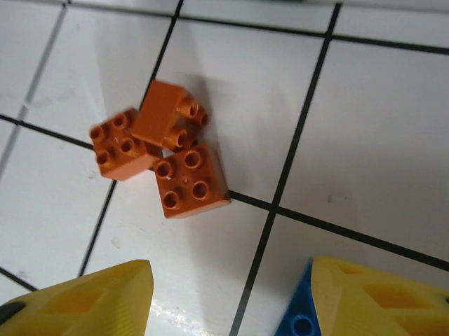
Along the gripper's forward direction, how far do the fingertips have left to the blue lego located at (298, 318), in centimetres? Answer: 0.7 cm.
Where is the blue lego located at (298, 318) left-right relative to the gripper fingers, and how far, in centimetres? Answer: 2.9 cm right.
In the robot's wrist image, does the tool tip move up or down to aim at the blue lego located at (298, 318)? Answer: Down.
